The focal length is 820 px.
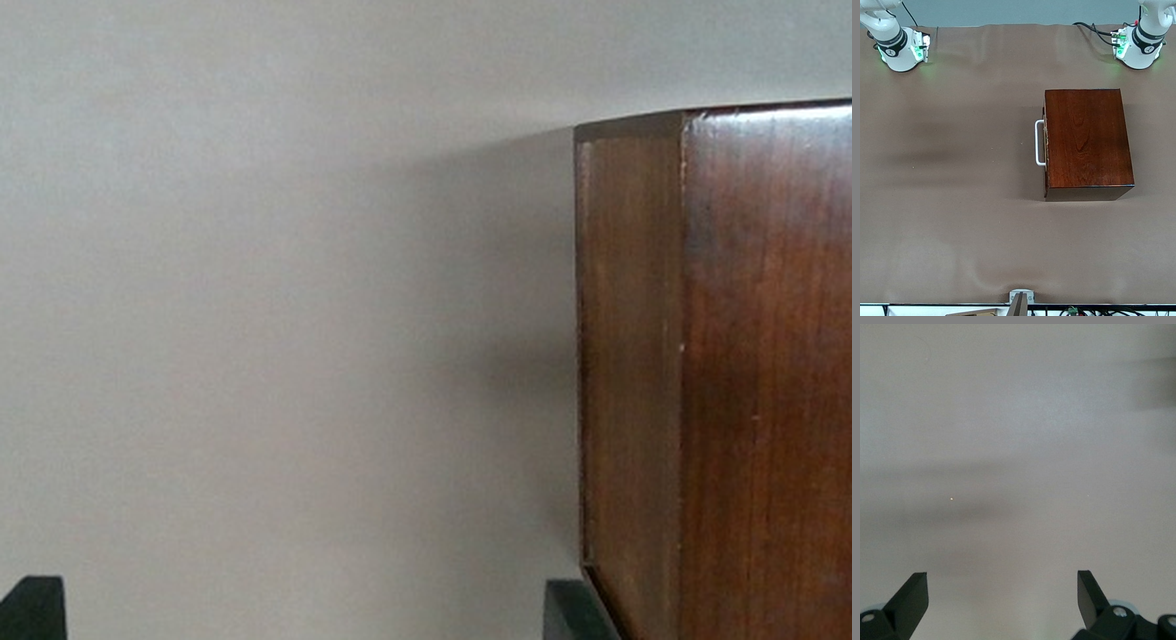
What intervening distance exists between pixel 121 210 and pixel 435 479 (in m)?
0.316

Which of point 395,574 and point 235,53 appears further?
point 395,574

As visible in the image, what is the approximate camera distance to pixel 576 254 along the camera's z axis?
0.612m

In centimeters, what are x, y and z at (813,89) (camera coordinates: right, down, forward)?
(27.3, -16.4, 59.9)

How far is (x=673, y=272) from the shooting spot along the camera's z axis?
16.36 inches

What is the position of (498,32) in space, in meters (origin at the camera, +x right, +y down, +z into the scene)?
(0.050, -0.203, 0.579)

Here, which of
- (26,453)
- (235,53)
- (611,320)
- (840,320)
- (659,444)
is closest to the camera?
(840,320)

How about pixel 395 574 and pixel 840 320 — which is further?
pixel 395 574

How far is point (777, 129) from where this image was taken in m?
0.393

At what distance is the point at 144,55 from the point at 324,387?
277 mm

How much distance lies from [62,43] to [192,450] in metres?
0.318

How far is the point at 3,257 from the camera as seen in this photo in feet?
1.925

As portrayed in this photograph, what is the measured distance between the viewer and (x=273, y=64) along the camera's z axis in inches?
22.56

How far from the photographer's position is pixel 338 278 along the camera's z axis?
1.985 feet

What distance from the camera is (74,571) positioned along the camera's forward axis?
2.092ft

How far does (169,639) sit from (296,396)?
23.6 centimetres

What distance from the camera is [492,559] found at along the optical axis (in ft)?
2.149

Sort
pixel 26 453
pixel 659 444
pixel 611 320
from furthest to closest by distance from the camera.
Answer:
pixel 26 453
pixel 611 320
pixel 659 444

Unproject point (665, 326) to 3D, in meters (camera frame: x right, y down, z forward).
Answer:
(0.123, 0.003, 0.431)

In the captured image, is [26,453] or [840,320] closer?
[840,320]

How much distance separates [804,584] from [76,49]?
571mm

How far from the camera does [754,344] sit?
0.412 metres

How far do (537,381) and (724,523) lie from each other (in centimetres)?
21.8
